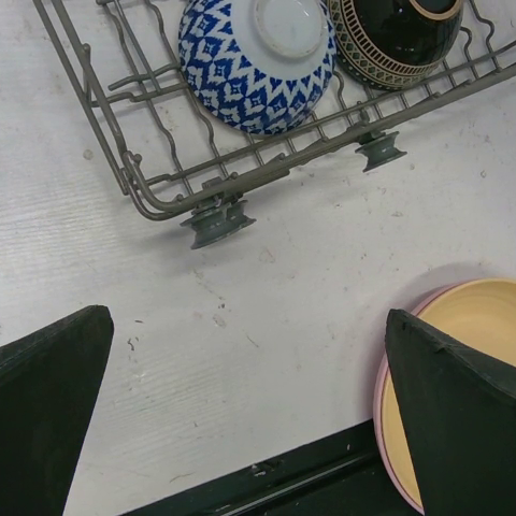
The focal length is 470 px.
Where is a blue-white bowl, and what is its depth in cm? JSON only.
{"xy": [257, 43], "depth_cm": 29.0}
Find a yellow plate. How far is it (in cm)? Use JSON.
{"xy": [491, 312], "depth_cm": 39.4}
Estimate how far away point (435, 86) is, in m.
0.413
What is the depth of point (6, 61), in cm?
29.7
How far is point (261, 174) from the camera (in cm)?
25.1
